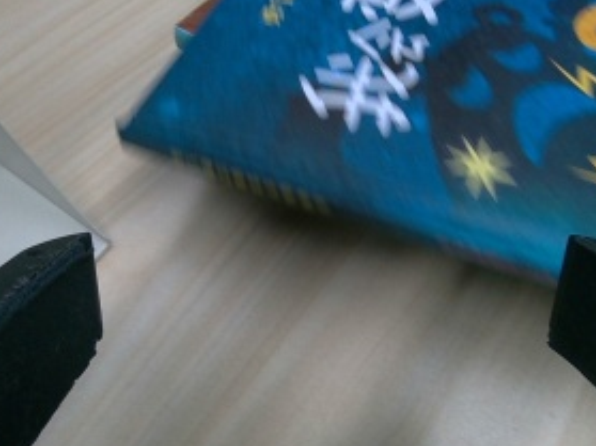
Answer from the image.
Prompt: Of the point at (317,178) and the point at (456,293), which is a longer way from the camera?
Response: point at (456,293)

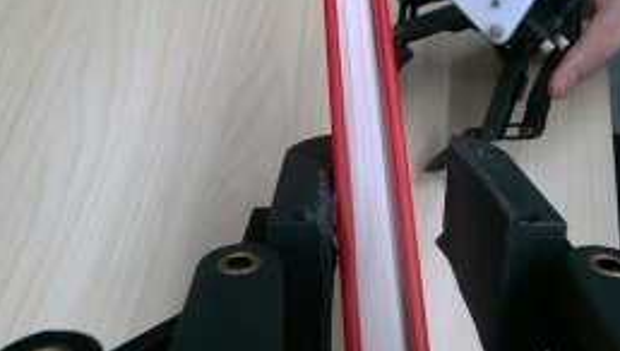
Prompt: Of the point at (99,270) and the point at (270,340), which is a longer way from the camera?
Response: point at (99,270)

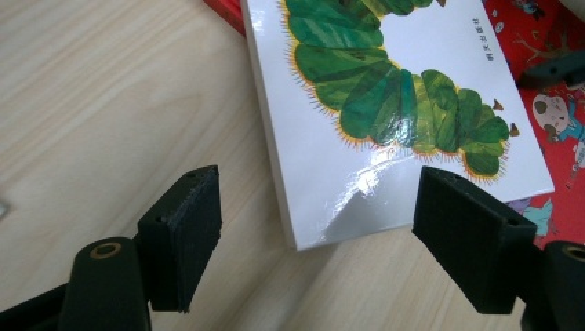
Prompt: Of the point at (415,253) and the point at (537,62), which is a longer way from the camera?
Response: point at (537,62)

